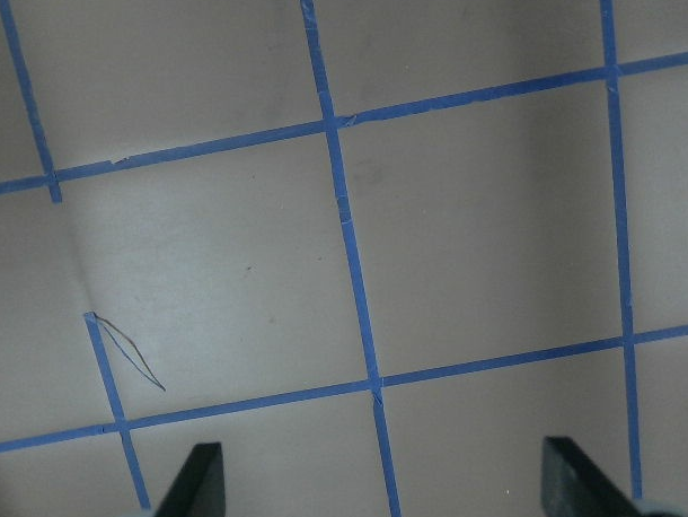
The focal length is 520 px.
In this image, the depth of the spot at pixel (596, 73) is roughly 44.2 cm.
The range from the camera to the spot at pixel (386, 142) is 45.2 cm.
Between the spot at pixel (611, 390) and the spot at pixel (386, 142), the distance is 31.9 cm.
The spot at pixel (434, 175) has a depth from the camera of 45.8 cm.
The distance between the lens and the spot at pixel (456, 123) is 44.9 cm.
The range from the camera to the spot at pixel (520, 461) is 51.6 cm.
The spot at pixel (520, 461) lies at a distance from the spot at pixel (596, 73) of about 36.4 cm.
